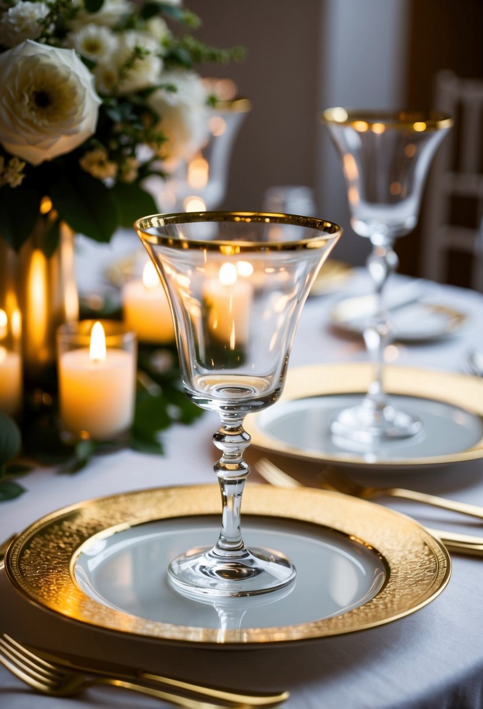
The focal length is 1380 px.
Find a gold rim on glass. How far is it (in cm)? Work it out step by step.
Pixel: (232, 244)
Endpoints: (135, 228), (341, 232)
Span in the image = √((341 - 135)² + (232 - 228)²) = 206 px
Actual span ≈ 9.8 cm
Depth = focal length × actual span / span in the image = 1380 × 9.8 / 206 = 65.7 cm
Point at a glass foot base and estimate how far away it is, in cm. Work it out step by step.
Pixel: (230, 574)
Endpoints: (168, 575), (295, 572)
Span in the image = √((295 - 168)² + (575 - 572)²) = 127 px
Actual span ≈ 6.3 cm
Depth = focal length × actual span / span in the image = 1380 × 6.3 / 127 = 68.5 cm
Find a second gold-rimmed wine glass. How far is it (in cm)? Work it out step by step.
Pixel: (235, 354)
Endpoints: (229, 595), (238, 212)
Span in the image = √((238 - 229)² + (595 - 212)²) = 383 px
Actual span ≈ 18.6 cm
Depth = focal length × actual span / span in the image = 1380 × 18.6 / 383 = 67.0 cm
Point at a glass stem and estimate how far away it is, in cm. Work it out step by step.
Pixel: (381, 318)
Endpoints: (377, 407), (381, 236)
Span in the image = √((381 - 377)² + (407 - 236)²) = 171 px
Actual span ≈ 11.8 cm
Depth = focal length × actual span / span in the image = 1380 × 11.8 / 171 = 95.2 cm
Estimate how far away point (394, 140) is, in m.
0.907
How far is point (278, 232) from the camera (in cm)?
70.0
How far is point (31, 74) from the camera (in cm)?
79.4
